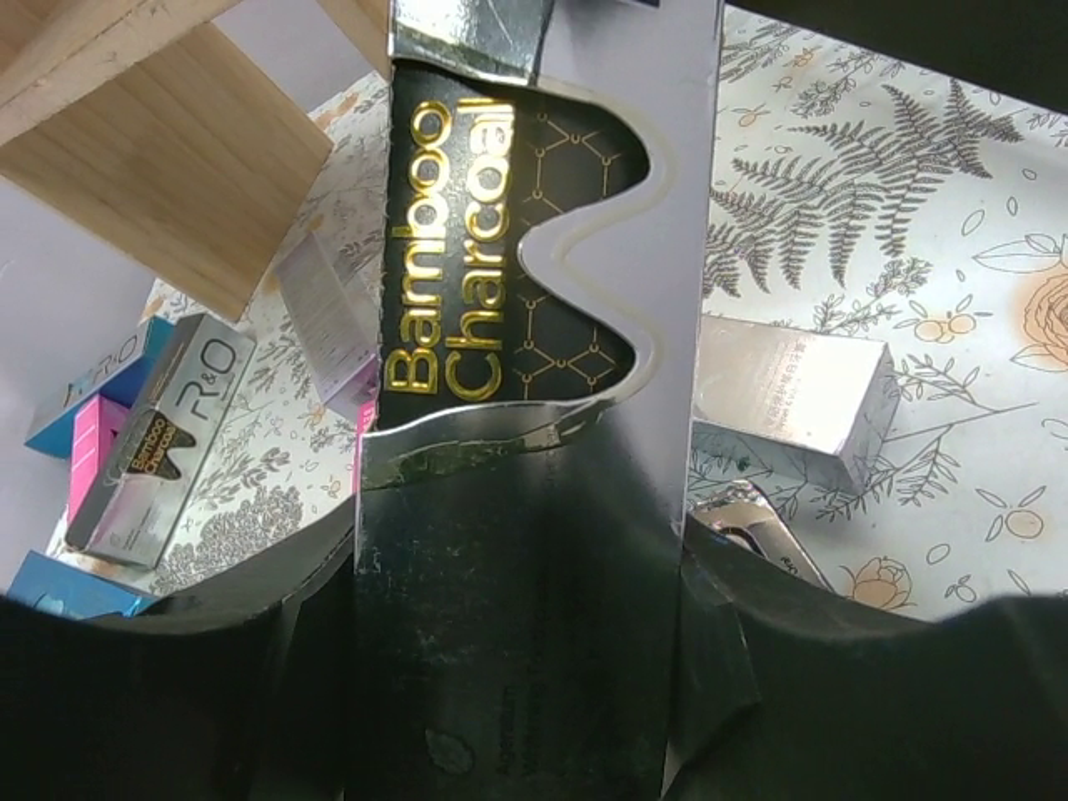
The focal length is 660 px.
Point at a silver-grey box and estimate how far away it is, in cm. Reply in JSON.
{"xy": [791, 401], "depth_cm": 22.0}
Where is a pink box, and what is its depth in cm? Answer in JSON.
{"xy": [97, 421], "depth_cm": 54.8}
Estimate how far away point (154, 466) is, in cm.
46.4
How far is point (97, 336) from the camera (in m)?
0.703
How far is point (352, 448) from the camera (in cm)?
40.0
